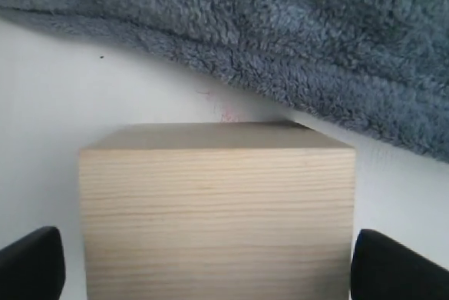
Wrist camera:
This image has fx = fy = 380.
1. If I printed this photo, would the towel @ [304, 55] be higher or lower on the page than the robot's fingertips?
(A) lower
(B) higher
B
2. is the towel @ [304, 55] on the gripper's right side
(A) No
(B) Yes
B
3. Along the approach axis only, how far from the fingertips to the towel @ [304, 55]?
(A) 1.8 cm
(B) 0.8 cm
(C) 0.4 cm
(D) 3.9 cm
D
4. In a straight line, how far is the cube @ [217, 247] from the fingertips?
1.6 cm
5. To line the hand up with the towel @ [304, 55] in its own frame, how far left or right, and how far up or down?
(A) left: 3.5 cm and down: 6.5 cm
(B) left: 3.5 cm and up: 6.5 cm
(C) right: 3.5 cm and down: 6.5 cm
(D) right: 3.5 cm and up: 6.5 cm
D
